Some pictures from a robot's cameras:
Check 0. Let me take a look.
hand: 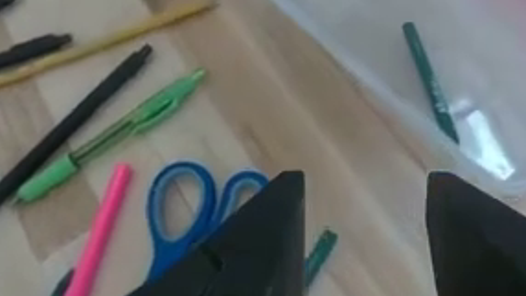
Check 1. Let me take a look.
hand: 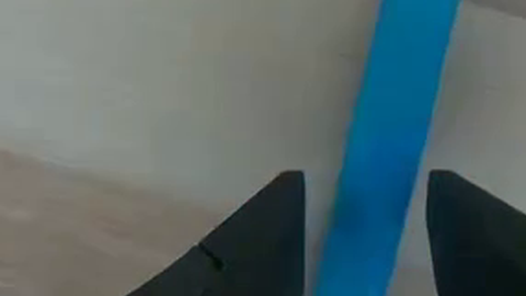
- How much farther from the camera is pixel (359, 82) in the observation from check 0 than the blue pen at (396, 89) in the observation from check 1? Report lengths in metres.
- 0.259 metres
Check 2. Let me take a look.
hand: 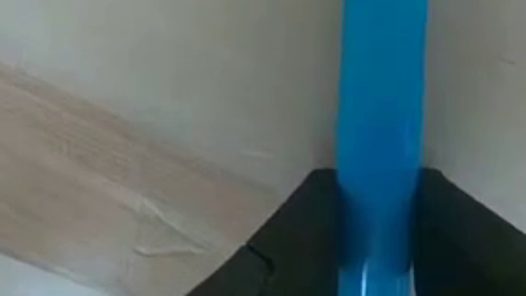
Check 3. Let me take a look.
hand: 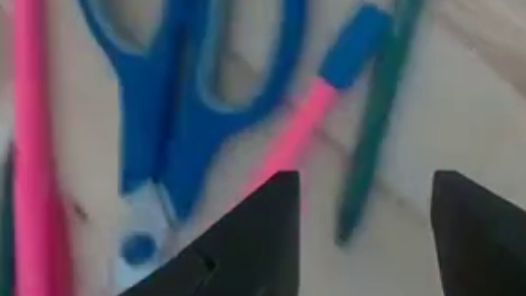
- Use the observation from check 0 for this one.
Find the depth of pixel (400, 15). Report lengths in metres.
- 0.368 metres
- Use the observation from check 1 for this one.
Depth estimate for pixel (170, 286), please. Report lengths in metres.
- 0.067 metres
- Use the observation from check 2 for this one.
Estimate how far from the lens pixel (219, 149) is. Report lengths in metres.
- 0.104 metres
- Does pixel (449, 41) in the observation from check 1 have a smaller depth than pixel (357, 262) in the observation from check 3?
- yes
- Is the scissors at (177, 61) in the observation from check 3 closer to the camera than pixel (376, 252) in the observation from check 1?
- no
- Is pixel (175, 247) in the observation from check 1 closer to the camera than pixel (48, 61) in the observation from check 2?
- no
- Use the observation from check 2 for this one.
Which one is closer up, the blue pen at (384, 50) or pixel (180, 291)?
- the blue pen at (384, 50)
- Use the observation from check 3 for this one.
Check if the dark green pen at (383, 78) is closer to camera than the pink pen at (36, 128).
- yes
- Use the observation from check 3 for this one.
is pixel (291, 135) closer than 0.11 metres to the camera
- no
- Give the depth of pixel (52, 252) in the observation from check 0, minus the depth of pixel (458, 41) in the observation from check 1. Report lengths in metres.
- 0.253 metres
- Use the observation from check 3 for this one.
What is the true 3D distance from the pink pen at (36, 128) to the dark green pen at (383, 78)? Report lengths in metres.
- 0.116 metres
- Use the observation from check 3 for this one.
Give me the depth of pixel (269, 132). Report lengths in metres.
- 0.180 metres
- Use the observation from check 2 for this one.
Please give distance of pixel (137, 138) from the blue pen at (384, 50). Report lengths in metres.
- 0.045 metres
